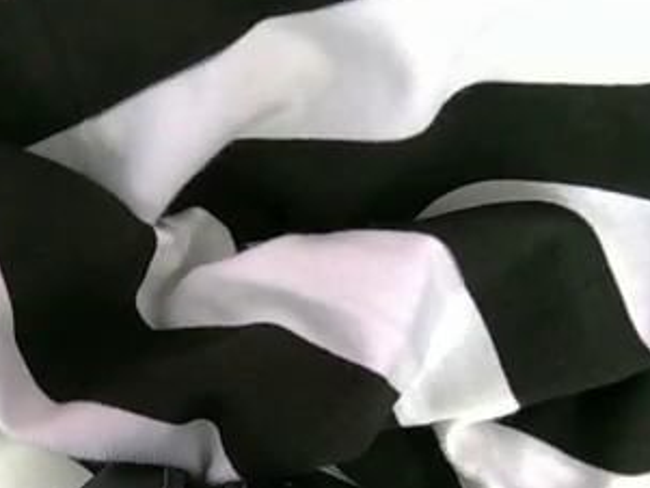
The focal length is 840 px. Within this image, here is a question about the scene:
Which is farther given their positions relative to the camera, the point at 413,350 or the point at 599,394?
the point at 599,394

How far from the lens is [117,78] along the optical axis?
0.348 ft

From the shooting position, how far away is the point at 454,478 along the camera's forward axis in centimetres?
13.3

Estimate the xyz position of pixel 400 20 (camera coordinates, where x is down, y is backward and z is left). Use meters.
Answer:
(-0.027, -0.105, -0.009)

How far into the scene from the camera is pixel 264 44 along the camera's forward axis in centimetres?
10.6

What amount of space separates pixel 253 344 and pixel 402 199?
0.096 feet

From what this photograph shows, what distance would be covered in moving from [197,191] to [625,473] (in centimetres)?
7.8

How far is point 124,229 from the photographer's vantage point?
0.111m

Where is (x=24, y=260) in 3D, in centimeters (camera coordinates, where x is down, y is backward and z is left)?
(0.2, -10.4, 3.8)

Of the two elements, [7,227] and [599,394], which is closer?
[7,227]

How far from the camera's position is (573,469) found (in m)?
0.133

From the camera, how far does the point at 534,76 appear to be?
0.358ft

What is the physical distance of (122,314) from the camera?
112mm

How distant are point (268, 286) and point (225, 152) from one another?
0.019 meters

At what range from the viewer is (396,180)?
116mm

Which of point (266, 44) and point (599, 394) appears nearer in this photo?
point (266, 44)

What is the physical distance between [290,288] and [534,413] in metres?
0.046

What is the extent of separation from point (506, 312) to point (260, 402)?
3.6 cm

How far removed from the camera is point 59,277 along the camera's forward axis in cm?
10.7

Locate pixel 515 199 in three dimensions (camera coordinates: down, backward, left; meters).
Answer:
(-0.006, -0.118, -0.025)
